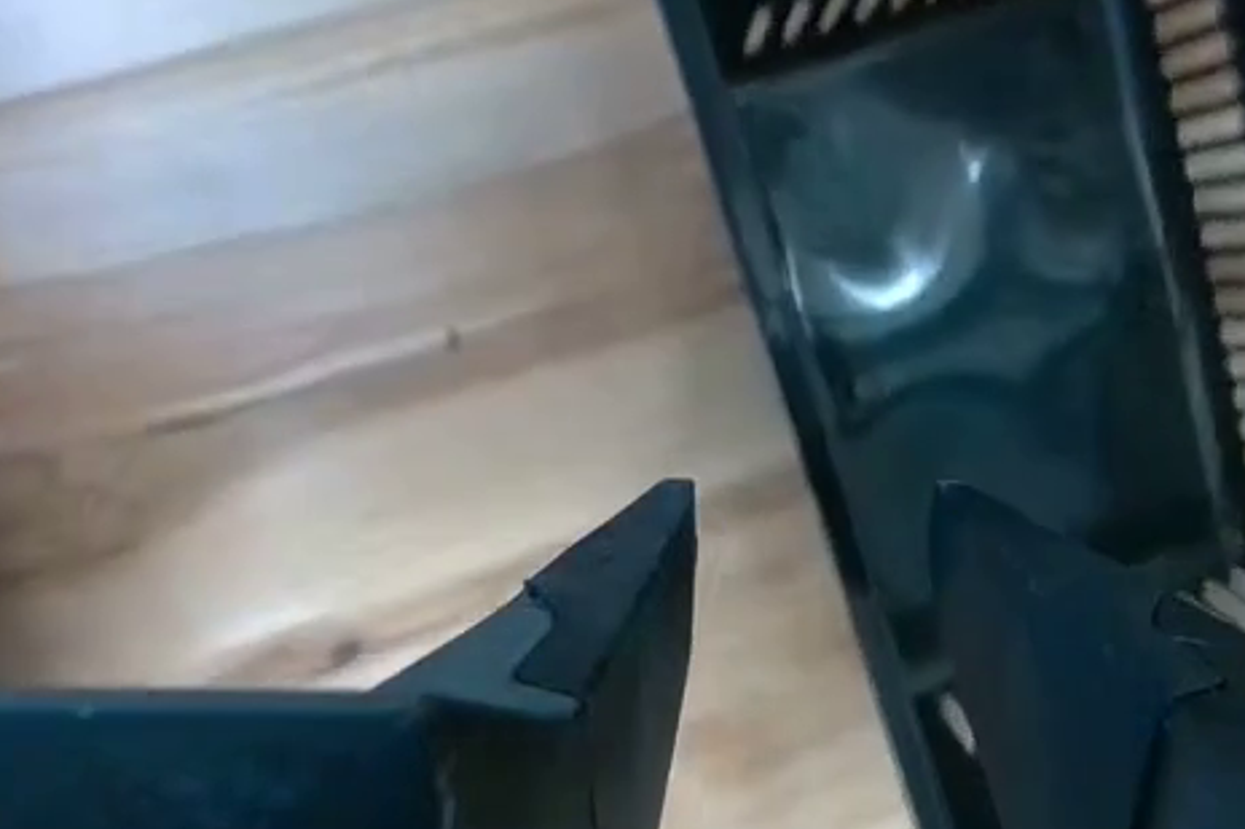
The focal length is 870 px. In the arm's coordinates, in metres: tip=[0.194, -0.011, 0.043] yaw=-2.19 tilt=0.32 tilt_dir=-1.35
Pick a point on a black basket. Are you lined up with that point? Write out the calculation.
Black basket: pixel (1079, 100)
Where the gripper would land: (729, 430)
Gap right in the picture ≈ 0.071 m
Gap up in the picture ≈ 0.066 m
Picture right, in the arm's axes = (cos(yaw), sin(yaw)) = (cos(-2.19), sin(-2.19)) = (-0.580, -0.814)
Picture up, in the arm's axes = (-sin(yaw), cos(yaw)) = (0.814, -0.580)
Move = gap right * picture right + gap up * picture up = 0.071 * (-0.580, -0.814) + 0.066 * (0.814, -0.580) = (0.013, -0.096) m
Goal = tip + move = (0.194, -0.011) + (0.013, -0.096) = (0.207, -0.107) m
Length of the move = sqrt(0.013^2 + (-0.096)^2) = 0.097 m
Lined up (within 0.02 m)? 0.097 >= 0.02, so no
